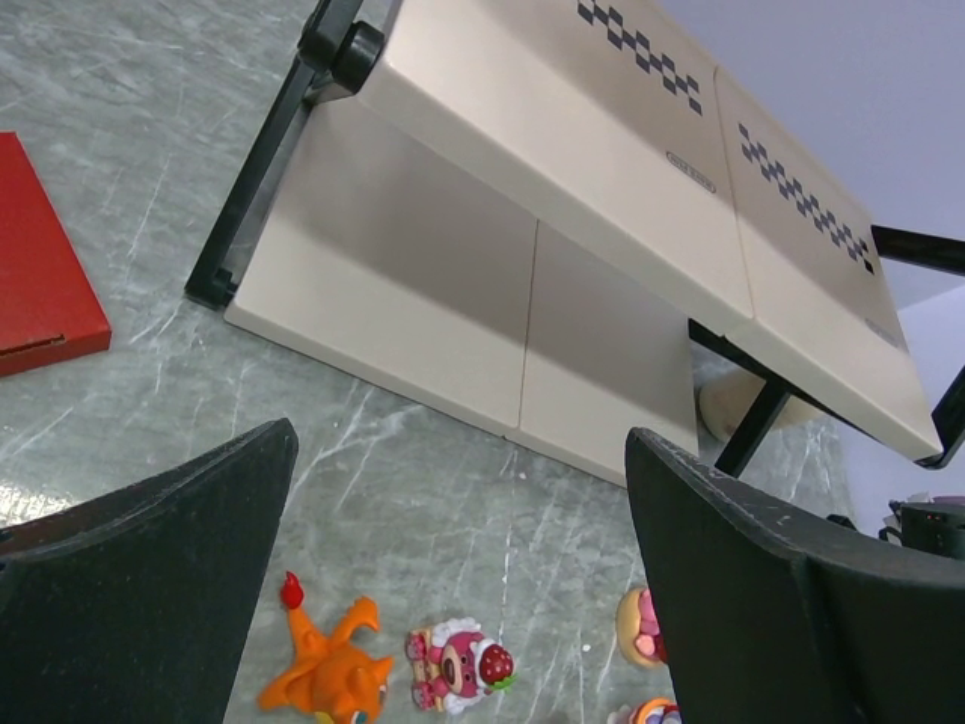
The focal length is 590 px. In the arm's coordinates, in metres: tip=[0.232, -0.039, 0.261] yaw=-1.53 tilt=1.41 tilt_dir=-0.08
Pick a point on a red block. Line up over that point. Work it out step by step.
Red block: at (52, 315)
Going straight down, the gripper lands at: (205, 565)
Offset right in the image ≈ -0.109 m
Offset up in the image ≈ 0.111 m
Image right, in the arm's axes = (cos(yaw), sin(yaw)) = (cos(-1.53), sin(-1.53)) = (0.041, -0.999)
Image up, in the arm's axes = (-sin(yaw), cos(yaw)) = (0.999, 0.041)
Move = offset right · image right + offset up · image up = -0.109 · (0.041, -0.999) + 0.111 · (0.999, 0.041) = (0.106, 0.113) m
New position = tip + move = (0.232, -0.039) + (0.106, 0.113) = (0.338, 0.074) m
Length of the move = √(0.106² + 0.113²) = 0.155 m
Lined up before the move (within 0.02 m)? 0.155 ≥ 0.02, so no
